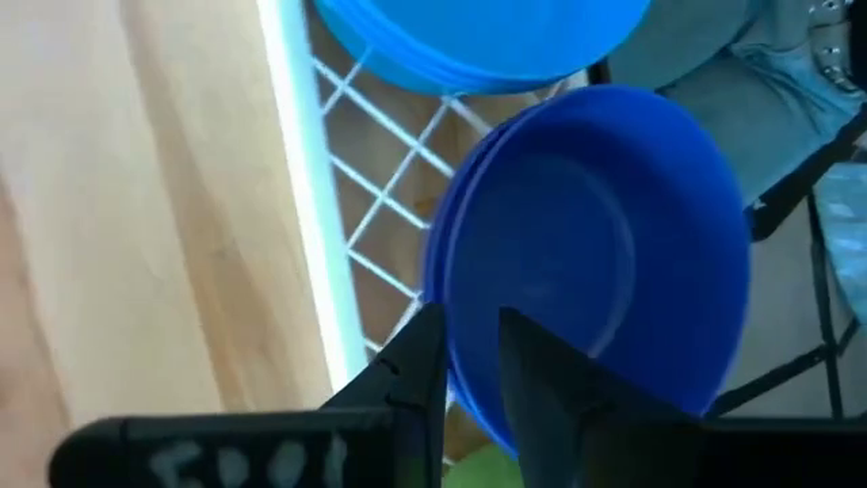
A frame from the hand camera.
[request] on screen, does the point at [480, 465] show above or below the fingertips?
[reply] The point at [480, 465] appears below the fingertips in the picture.
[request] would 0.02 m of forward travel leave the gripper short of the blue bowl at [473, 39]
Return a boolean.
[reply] True
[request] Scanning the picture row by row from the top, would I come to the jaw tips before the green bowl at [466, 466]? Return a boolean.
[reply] True.
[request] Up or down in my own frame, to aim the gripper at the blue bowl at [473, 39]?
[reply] Move up.
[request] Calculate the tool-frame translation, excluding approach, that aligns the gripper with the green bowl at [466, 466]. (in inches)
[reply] Move 0.1 in right and 3.6 in down.
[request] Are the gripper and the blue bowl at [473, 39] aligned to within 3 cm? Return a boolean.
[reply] False
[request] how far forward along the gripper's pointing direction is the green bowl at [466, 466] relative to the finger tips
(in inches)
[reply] 1.7 in from the fingertips.
